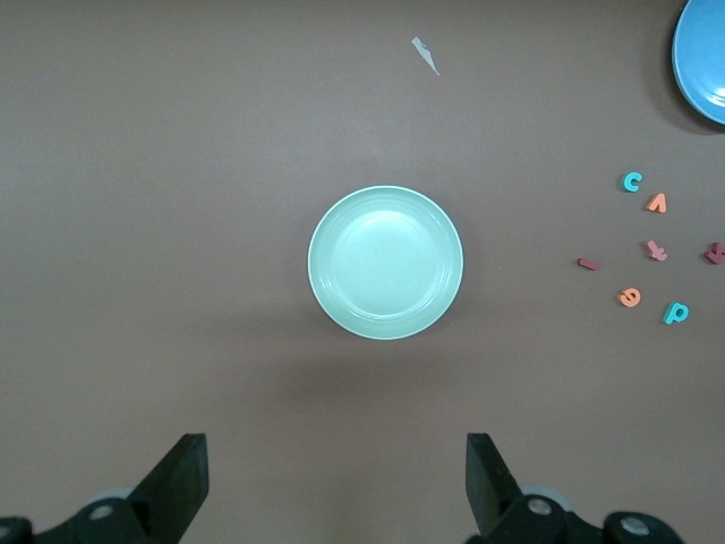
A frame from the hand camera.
Do you think the spot at 261,527 or the spot at 420,52 is closer to the camera?
Answer:
The spot at 420,52
Where along the depth axis is the spot at 663,209, counting from the camera? (Unit: cm) Round it.
Answer:
58 centimeters
Distance, the spot at 634,119 to the spot at 58,394? (Unit: cm) Round it.
Answer:
86 centimeters
